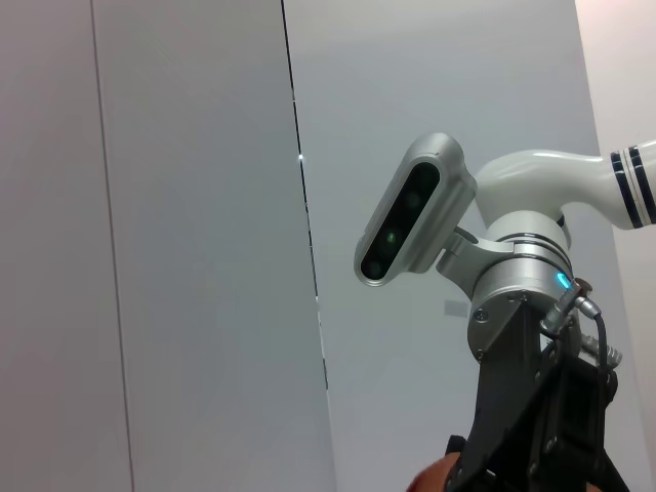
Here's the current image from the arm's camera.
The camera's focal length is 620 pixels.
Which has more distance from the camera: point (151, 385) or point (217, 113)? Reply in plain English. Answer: Checking point (217, 113) against point (151, 385), the farther from the camera turns out to be point (217, 113).
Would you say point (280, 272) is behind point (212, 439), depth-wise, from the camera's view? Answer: yep
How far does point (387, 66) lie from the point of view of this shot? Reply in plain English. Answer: Relative to the camera, point (387, 66) sits at a depth of 915 millimetres.
